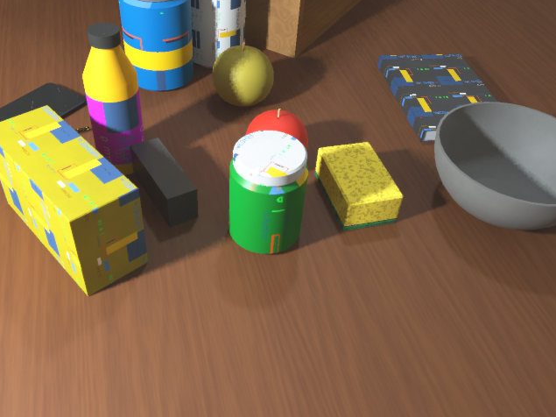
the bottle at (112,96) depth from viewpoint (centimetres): 58
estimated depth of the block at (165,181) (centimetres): 58
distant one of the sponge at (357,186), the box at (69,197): sponge
